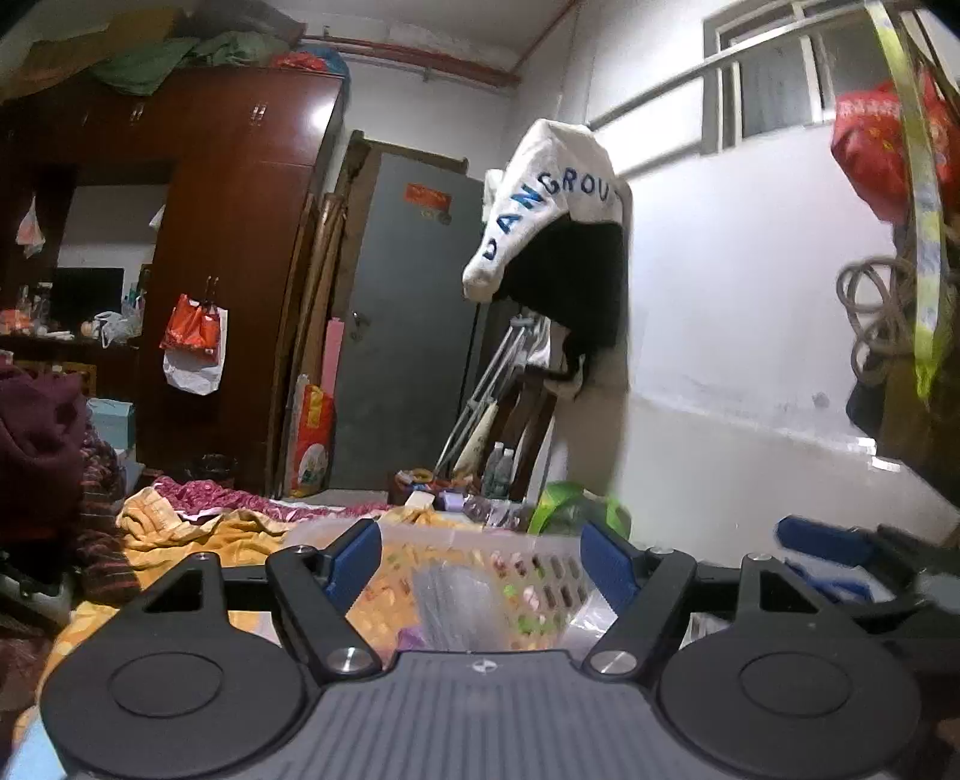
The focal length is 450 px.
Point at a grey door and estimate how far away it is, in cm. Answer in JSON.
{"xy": [408, 324], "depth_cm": 254.1}
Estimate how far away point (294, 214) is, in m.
1.903
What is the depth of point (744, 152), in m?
0.792
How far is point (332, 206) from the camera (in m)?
2.320
